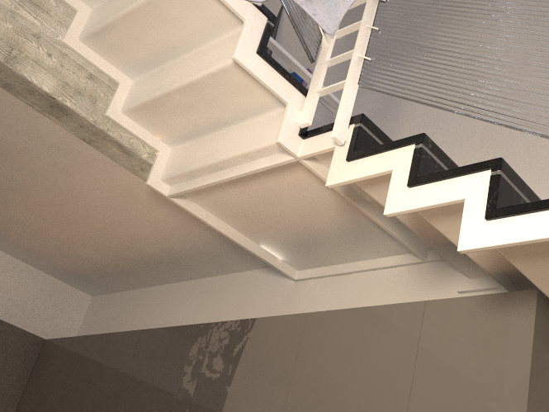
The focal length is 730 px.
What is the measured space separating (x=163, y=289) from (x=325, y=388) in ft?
6.94

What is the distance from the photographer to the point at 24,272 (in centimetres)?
501

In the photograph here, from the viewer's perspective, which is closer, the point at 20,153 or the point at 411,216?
the point at 411,216

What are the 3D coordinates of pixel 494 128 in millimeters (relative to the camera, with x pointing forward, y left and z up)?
(3374, -1032, 365)

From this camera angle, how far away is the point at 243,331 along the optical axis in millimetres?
3322

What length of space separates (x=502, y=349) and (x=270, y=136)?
117 cm

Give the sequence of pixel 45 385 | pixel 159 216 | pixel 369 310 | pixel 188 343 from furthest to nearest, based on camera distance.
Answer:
pixel 45 385
pixel 159 216
pixel 188 343
pixel 369 310

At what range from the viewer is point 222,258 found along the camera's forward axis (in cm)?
409

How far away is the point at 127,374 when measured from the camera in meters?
3.81

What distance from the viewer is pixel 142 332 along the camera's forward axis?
391 cm

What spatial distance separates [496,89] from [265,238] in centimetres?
169

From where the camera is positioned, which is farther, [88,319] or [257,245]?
[88,319]

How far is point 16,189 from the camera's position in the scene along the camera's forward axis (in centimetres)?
397

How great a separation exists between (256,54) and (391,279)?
127 cm

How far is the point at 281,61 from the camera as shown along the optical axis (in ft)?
16.3

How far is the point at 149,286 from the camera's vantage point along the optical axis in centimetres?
483

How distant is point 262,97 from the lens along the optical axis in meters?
2.85

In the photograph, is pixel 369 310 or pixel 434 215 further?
pixel 369 310

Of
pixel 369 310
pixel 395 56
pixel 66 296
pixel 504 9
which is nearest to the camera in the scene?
pixel 504 9

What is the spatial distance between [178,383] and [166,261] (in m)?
1.03

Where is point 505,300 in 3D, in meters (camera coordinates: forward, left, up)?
(2.42, -0.78, -0.32)

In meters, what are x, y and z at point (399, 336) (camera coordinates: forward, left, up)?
(2.67, -0.46, -0.48)

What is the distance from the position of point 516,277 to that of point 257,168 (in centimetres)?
107
